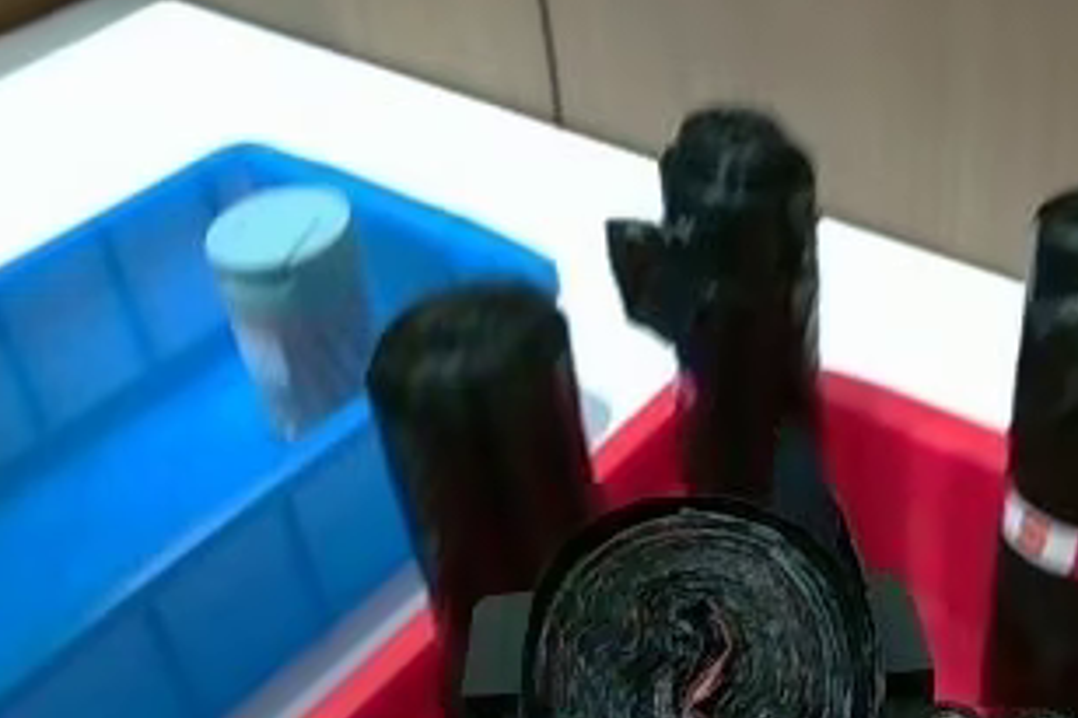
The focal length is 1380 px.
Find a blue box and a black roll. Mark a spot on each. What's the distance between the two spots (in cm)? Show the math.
Blue box: at (5, 551), depth ≈ 46.4 cm
Black roll: at (470, 380), depth ≈ 26.6 cm
Offset across the image ≈ 20.3 cm
Depth offset = 46.4 - 26.6 = 19.8 cm
Total distance = sqrt(offset across the image^2 + depth offset^2) = sqrt(20.3^2 + 19.8^2) = 28.4 cm
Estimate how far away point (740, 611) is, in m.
0.144
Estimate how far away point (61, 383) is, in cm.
50.4
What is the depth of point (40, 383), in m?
0.498
